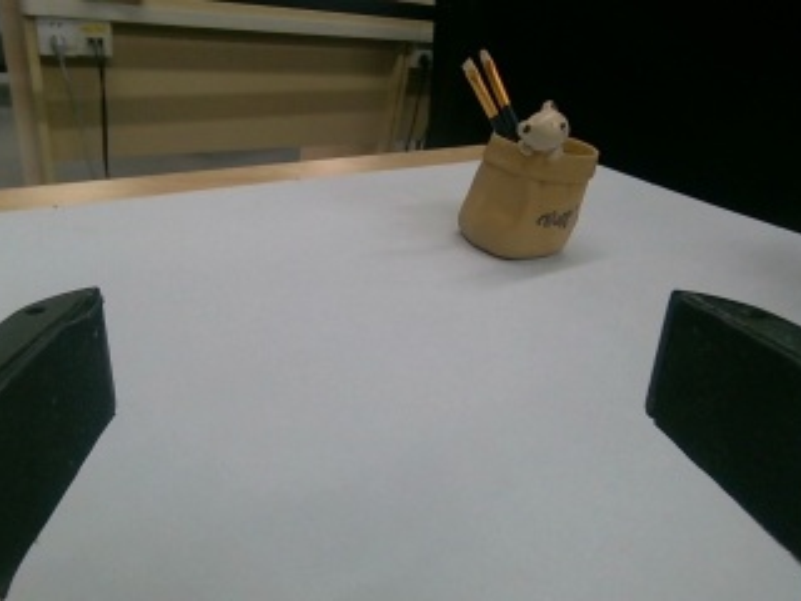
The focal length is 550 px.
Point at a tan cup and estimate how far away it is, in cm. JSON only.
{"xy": [519, 209], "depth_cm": 37.0}
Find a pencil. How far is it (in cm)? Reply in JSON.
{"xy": [494, 81], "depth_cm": 37.0}
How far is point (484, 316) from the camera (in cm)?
31.8
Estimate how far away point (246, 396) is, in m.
0.236
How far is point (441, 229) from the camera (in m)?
0.426
